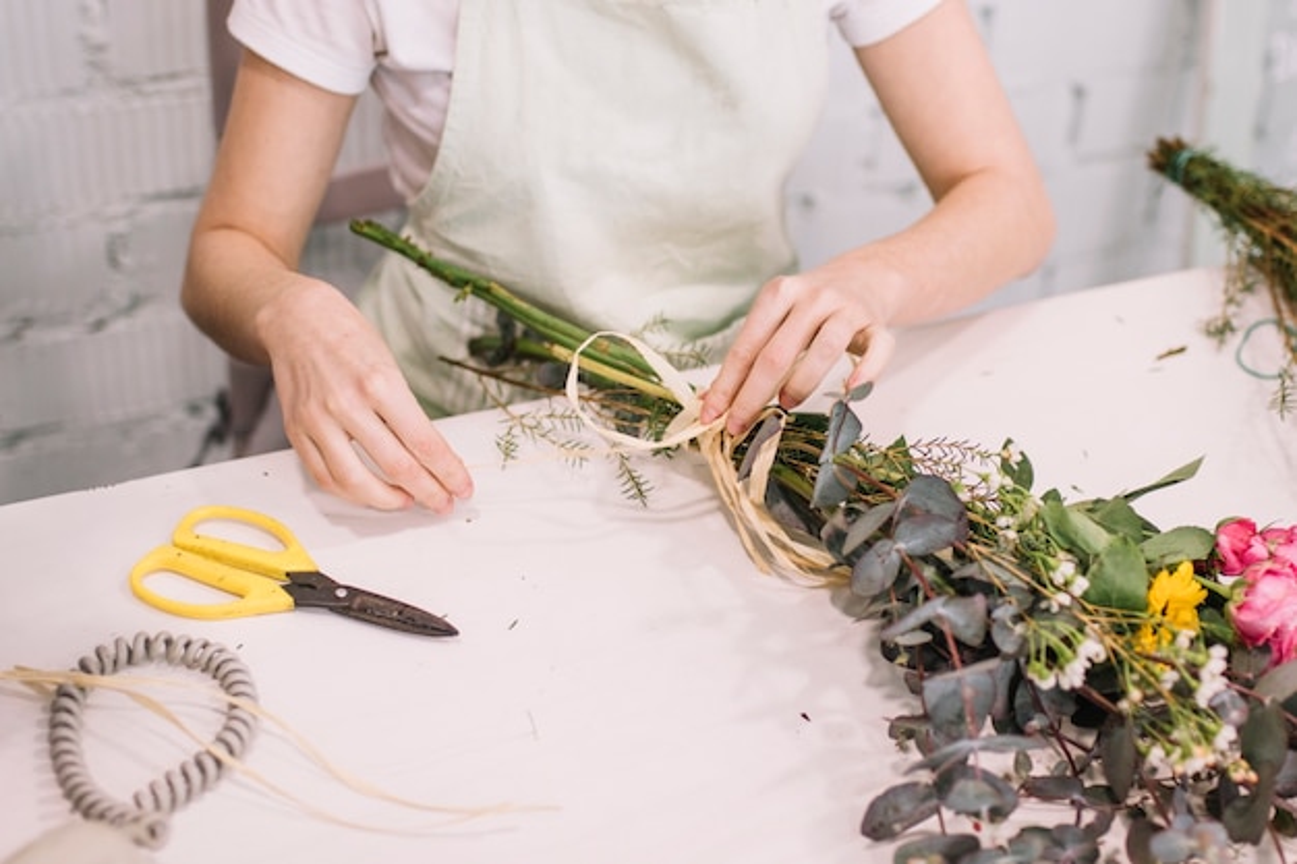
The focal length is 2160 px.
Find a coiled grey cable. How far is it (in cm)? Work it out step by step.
Pixel: (181, 775)
Endpoints: (77, 811), (231, 651)
Apparent size = sqrt((231 - 77)**2 + (811 - 651)**2) = 222 px
True size ~ 11.1 cm
Depth = focal length * true size / apparent size = 2160 * 11.1 / 222 = 108.0 cm
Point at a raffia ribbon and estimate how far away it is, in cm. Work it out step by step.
Pixel: (722, 469)
Endpoints: (585, 340), (842, 583)
Apparent size = sqrt((842 - 585)**2 + (583 - 340)**2) = 354 px
True size ~ 20.3 cm
Depth = focal length * true size / apparent size = 2160 * 20.3 / 354 = 123.9 cm
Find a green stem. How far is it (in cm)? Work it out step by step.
Pixel: (508, 303)
Endpoints: (353, 222), (655, 380)
Apparent size = sqrt((655 - 353)**2 + (380 - 222)**2) = 341 px
True size ~ 22.4 cm
Depth = focal length * true size / apparent size = 2160 * 22.4 / 341 = 141.9 cm
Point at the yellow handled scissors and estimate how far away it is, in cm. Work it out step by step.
Pixel: (264, 577)
Endpoints: (152, 552), (454, 630)
Apparent size = sqrt((454 - 152)**2 + (630 - 552)**2) = 312 px
True size ~ 17.4 cm
Depth = focal length * true size / apparent size = 2160 * 17.4 / 312 = 120.5 cm
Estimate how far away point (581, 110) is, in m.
1.455
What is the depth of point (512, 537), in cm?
125.2
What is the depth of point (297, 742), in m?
1.104
